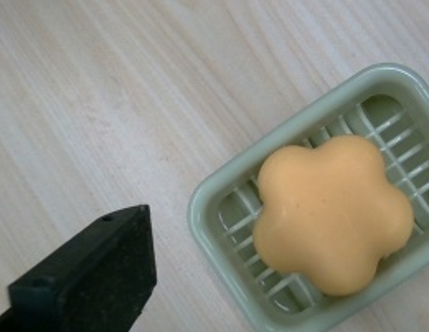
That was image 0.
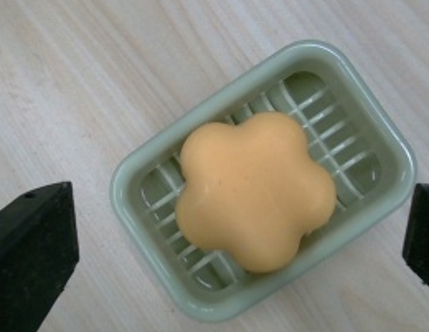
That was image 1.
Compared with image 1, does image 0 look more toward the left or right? Left
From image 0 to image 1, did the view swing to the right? Yes
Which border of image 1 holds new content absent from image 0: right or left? Right
